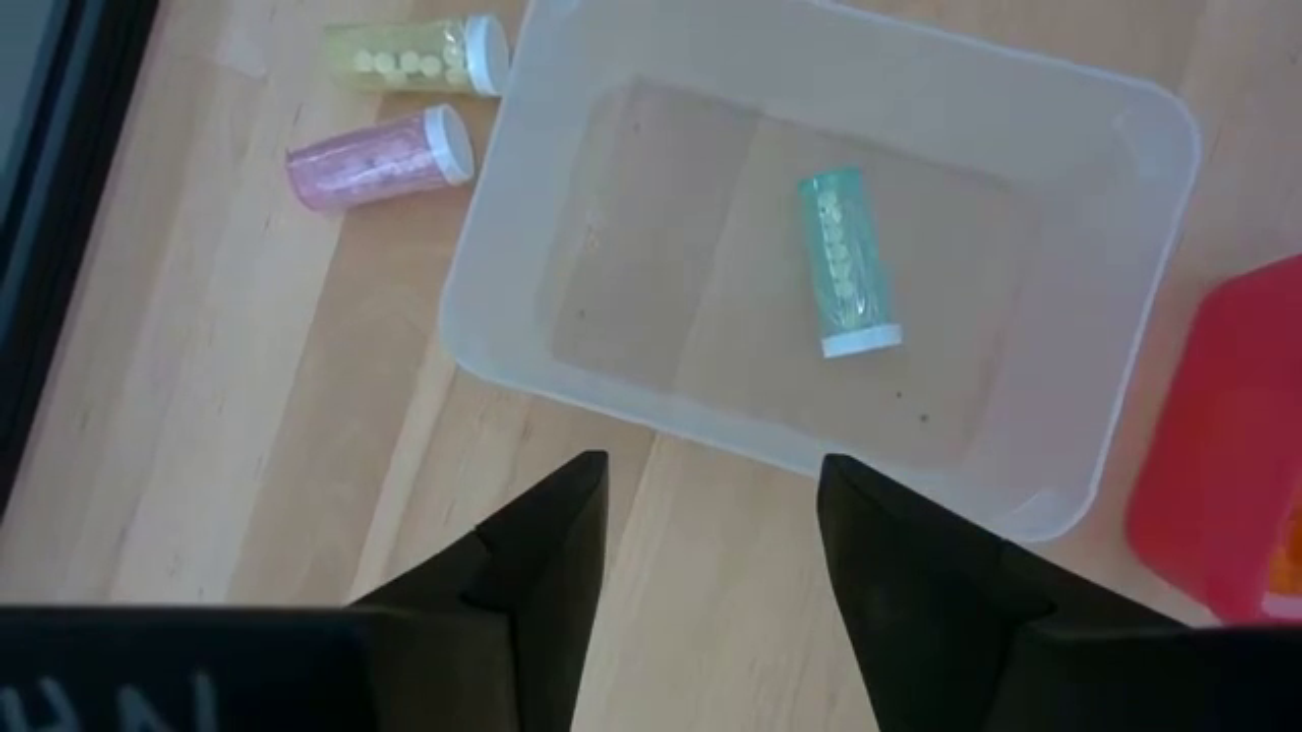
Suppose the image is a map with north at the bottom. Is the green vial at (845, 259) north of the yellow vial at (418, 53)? Yes.
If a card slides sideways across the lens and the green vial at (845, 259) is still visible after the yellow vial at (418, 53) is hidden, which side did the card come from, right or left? Left.
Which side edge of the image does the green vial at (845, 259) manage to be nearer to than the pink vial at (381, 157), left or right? Right.
